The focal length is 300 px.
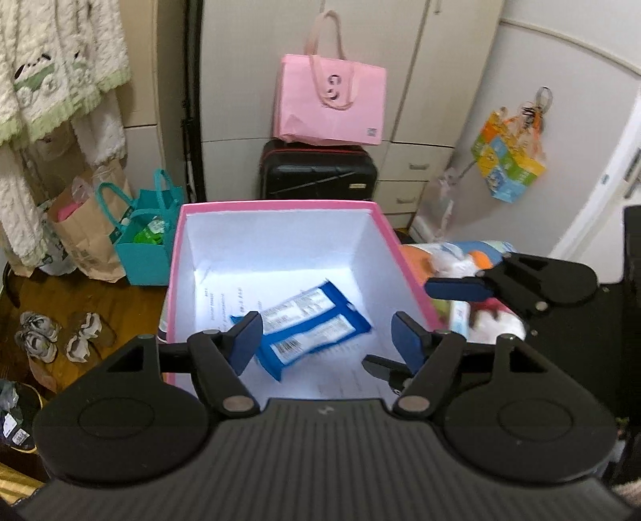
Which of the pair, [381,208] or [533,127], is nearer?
[533,127]

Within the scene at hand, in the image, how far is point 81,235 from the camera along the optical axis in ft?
2.278

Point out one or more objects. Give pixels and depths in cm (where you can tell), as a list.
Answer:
- paper bag (86, 241): 71.3 cm
- pink box (277, 205): 29.8 cm
- black suitcase (319, 170): 85.3 cm
- teal bag (146, 241)
- blue soft pack (309, 325): 30.5 cm
- pink tote (331, 100): 80.4 cm

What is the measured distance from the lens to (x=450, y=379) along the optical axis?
6.8cm

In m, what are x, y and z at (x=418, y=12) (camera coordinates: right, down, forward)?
(0.312, -0.781, 0.727)

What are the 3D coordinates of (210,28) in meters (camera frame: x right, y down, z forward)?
(-0.323, -0.622, 0.634)

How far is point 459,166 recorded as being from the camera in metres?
1.221

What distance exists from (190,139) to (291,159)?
0.380m

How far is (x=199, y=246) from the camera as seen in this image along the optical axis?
30.9 cm

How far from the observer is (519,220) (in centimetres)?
90.3

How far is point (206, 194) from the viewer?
1.048m

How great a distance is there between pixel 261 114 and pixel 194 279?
2.401 feet

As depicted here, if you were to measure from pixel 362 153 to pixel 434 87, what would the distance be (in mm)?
422

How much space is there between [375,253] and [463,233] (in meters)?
1.067

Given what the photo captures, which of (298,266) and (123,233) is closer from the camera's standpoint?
(298,266)

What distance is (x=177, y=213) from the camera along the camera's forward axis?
2.906 ft

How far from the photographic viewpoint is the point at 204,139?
0.888 metres
